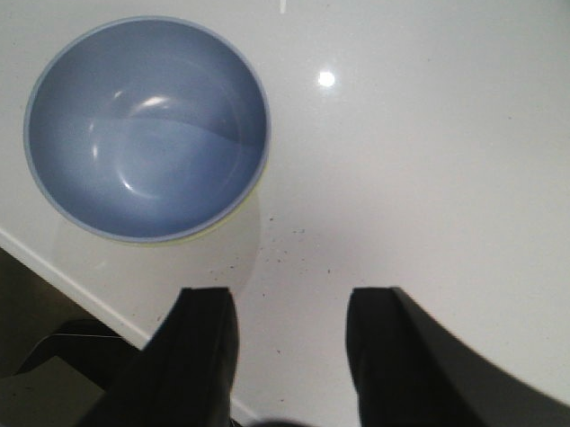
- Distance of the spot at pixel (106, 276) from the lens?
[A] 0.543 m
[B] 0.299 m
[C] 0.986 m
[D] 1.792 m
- [B] 0.299 m
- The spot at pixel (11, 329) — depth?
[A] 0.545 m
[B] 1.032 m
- [B] 1.032 m
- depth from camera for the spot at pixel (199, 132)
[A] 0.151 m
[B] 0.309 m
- [B] 0.309 m
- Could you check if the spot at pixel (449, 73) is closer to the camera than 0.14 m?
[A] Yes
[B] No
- [B] No
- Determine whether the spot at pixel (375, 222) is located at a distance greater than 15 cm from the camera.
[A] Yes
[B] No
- [A] Yes
